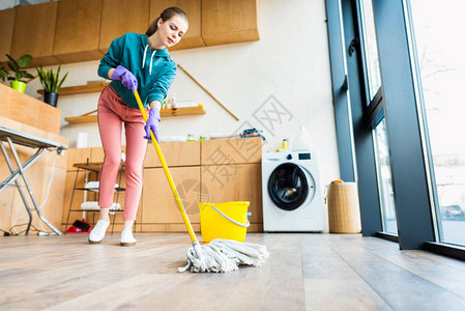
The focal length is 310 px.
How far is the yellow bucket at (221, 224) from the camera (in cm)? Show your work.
Opposite edges: (200, 221), (249, 221)
Actual size ≈ 23.6 cm
Size in the image = 249 − 200 = 49 px
Distance = focal length × actual size ÷ size in the image = 310 × 23.6 ÷ 49 = 149.3 cm
